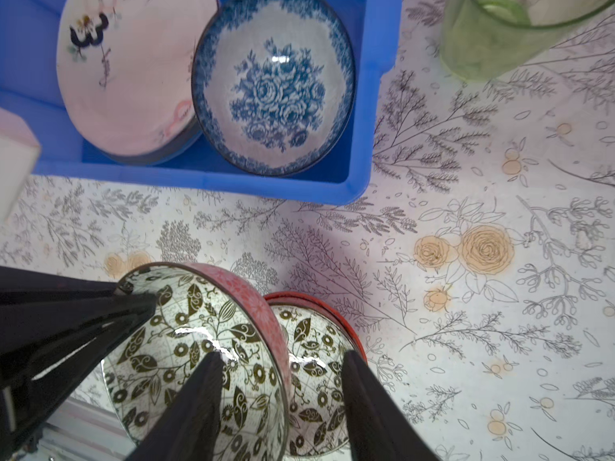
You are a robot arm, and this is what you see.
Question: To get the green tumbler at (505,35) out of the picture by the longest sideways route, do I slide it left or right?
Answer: Left.

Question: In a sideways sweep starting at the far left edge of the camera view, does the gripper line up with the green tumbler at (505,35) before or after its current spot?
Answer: After.

